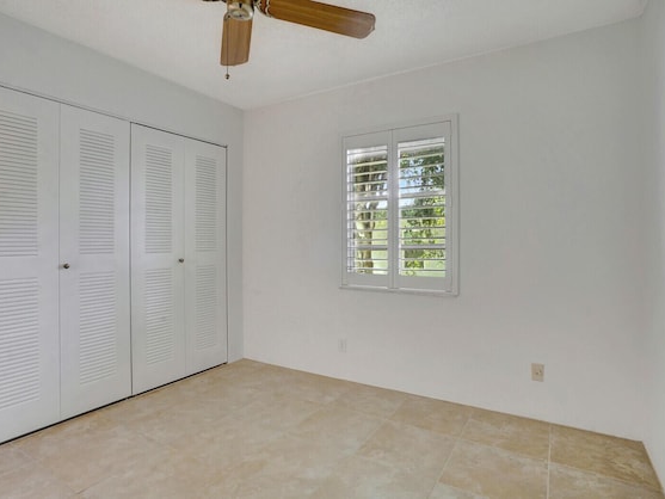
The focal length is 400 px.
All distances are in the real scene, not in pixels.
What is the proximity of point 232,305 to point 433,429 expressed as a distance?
216 cm

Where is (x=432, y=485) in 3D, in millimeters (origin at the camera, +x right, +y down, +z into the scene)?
(477, 1127, 1931)

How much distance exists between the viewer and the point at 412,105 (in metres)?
3.05

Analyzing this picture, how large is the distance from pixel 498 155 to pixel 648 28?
3.14 feet

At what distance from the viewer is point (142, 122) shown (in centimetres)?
300

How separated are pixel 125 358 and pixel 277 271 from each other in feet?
4.73

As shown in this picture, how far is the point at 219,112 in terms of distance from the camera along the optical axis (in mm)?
3666

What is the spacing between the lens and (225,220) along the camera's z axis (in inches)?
148

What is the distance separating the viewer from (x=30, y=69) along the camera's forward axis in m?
2.37

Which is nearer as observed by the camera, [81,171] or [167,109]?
[81,171]

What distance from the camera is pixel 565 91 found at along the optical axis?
255cm

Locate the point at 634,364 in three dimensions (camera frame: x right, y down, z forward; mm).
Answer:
(1750, 669, 2388)

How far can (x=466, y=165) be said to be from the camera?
284 centimetres

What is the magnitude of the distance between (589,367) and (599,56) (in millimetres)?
1870

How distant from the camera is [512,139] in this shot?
2698 mm

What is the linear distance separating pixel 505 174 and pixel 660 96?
868mm

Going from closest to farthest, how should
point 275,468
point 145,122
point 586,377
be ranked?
1. point 275,468
2. point 586,377
3. point 145,122

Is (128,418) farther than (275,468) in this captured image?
Yes

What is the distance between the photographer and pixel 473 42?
2.64 meters

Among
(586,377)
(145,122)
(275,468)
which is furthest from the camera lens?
(145,122)

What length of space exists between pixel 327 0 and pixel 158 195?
6.26 feet

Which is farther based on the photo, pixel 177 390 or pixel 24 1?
pixel 177 390

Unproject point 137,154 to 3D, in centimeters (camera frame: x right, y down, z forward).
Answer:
(-147, -72, 297)
